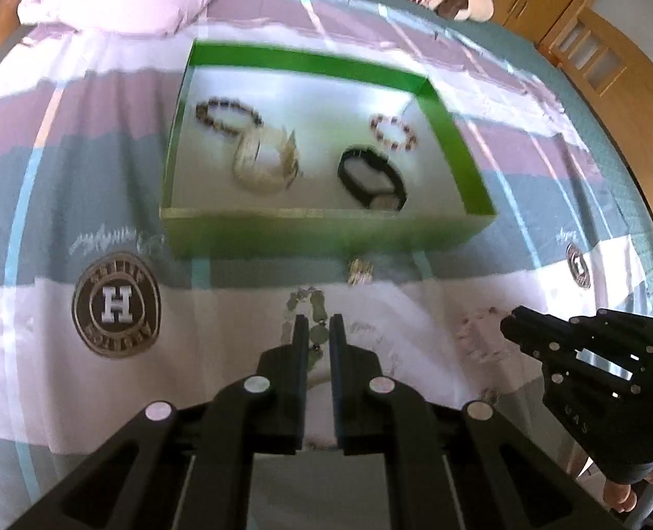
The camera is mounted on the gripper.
<question>Tell me how far into the scene the spot at (389, 209) sits, measured from the camera. In centimeters, please. No need to be exact.</question>
<answer>Roughly 29 cm</answer>
<question>Roughly how far is the spot at (536, 280) from the spot at (526, 55) in the actual scene? In centimeters, please. No need to be exact.</question>
<answer>Roughly 108 cm</answer>
<question>Compute the norm of the vector from the spot at (278, 287) to the spot at (169, 278). In centimeters, please. No need to be exact.</question>
<answer>Roughly 9 cm</answer>
<question>Give me the range from the camera to the spot at (278, 287). In centimeters, please. No need to be exact.</question>
<answer>Roughly 25 cm</answer>
<question>I'd like the distance from the camera to the spot at (350, 216). In centimeters, please. No need to be exact.</question>
<answer>Roughly 21 cm</answer>
<question>nearer the camera? the spot at (526, 55) or the spot at (224, 359)</question>
<answer>The spot at (224, 359)</answer>
<question>need distance the spot at (224, 359) to the spot at (350, 216)
In centimeters, please. No need to be exact.</question>
<answer>Roughly 13 cm</answer>
